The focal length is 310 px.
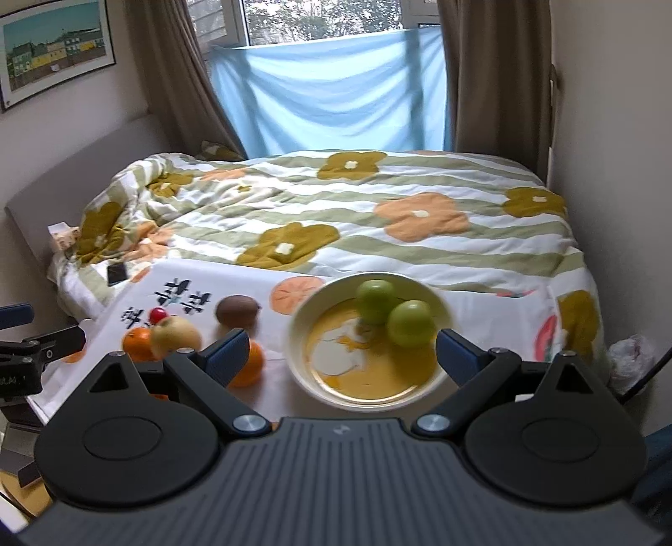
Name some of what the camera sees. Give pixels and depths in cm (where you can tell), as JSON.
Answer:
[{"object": "orange", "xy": [252, 365]}, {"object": "apple", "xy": [174, 335], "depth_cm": 34.6}, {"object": "bowl", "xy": [293, 348], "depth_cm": 34.9}]

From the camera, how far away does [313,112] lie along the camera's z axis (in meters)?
1.59

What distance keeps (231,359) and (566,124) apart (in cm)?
141.2

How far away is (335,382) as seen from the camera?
330mm

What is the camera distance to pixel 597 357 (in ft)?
1.57

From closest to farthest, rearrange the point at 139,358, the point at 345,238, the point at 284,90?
the point at 139,358, the point at 345,238, the point at 284,90

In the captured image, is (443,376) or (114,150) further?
(114,150)

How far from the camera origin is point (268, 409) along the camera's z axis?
1.034 ft

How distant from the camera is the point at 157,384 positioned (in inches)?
3.09

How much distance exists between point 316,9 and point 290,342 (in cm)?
164.0

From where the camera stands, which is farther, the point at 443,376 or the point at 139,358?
the point at 139,358

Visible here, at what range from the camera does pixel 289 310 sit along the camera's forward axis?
0.44 m

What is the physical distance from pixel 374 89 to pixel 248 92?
0.73 metres

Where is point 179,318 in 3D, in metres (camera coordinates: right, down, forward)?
(-0.211, 0.078, 0.370)

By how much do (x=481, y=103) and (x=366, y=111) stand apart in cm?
61.3

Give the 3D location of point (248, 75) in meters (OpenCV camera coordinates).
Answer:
(-0.524, -1.051, 1.514)

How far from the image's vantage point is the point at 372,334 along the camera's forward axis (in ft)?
1.24

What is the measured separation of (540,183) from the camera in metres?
1.03
